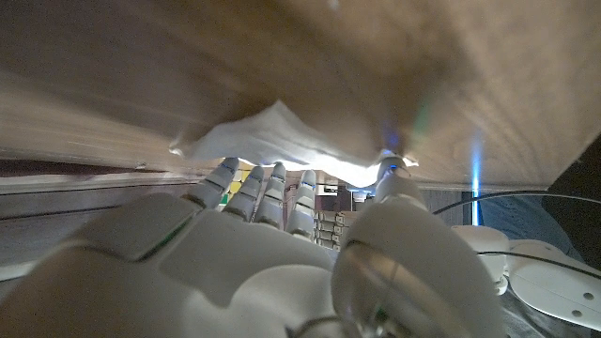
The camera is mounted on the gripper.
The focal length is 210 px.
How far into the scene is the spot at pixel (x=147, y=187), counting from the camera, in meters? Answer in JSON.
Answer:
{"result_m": 0.602}
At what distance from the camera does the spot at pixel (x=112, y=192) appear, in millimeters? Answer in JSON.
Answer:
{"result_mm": 556}
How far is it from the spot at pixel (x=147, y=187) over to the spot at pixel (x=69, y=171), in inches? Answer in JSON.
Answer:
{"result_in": 6.2}
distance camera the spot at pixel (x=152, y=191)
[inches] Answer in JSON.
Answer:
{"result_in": 23.9}
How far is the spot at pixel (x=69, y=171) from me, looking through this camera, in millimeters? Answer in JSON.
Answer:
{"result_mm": 510}
